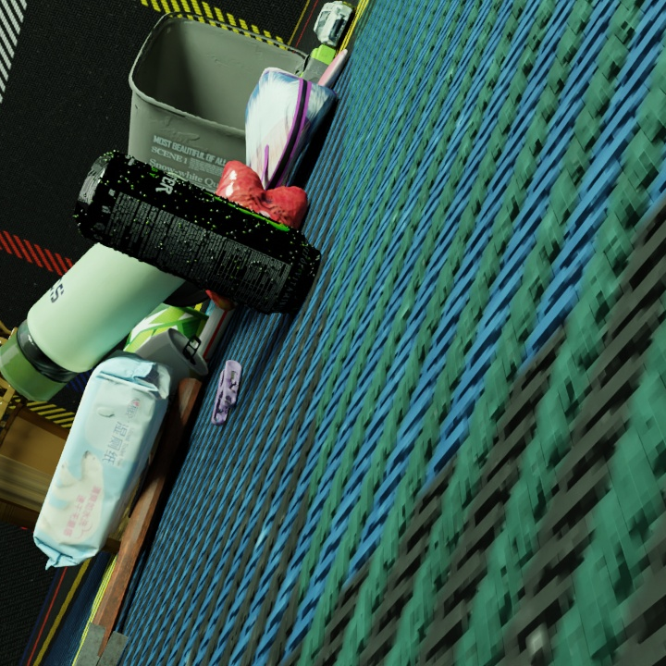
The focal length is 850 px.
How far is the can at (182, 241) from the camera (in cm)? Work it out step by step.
Opposite edges: (81, 187), (311, 288)
Real size ≈ 14.5 cm
Apparent size = √((311 − 81)² + (288 − 187)²) = 251 px
Depth = focal length × real size ÷ apparent size = 850 × 14.5 ÷ 251 = 49.1 cm
